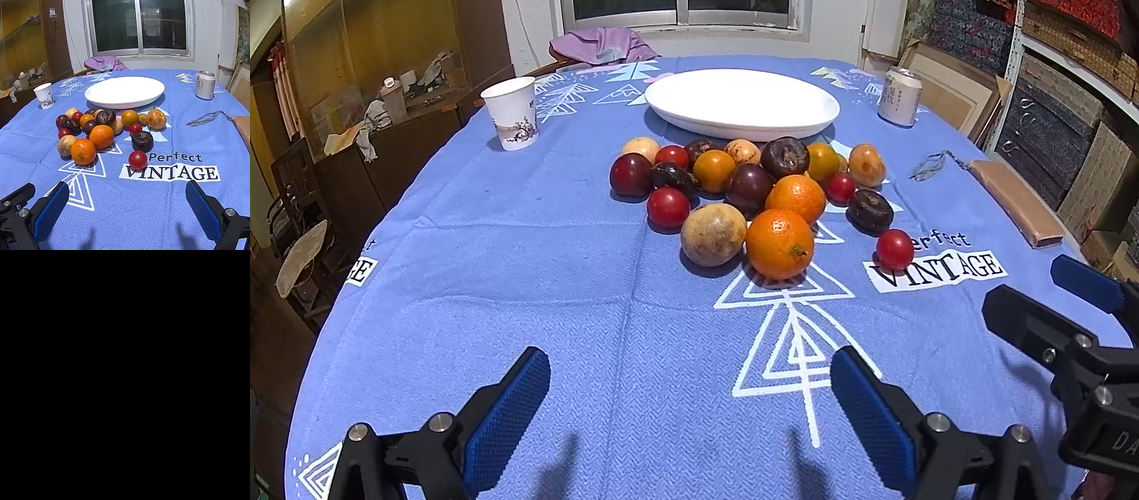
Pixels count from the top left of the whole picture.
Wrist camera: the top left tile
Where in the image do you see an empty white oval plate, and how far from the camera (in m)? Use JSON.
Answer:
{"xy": [124, 92], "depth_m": 0.495}

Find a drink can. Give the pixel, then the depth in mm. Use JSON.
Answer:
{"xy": [204, 84], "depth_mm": 403}

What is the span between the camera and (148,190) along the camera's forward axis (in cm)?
18.9

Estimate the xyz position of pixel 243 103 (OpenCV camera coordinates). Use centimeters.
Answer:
(110.0, -23.7, 101.9)

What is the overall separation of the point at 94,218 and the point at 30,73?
193.5 cm

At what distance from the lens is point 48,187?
0.20 metres

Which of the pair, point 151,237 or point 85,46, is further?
point 85,46

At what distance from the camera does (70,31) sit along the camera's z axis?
131.1cm

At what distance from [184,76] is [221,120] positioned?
374 mm

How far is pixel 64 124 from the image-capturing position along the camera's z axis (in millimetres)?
316

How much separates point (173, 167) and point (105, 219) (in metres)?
0.13

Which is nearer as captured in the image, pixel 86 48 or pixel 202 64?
pixel 202 64

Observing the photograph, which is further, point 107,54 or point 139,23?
point 107,54

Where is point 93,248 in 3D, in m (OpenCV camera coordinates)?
(-0.040, 0.146, 0.125)

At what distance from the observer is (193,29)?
116.8cm

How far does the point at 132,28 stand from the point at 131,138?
1.56m

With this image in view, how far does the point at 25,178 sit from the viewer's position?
221 mm

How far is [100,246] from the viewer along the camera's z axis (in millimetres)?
127

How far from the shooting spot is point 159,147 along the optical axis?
266 mm
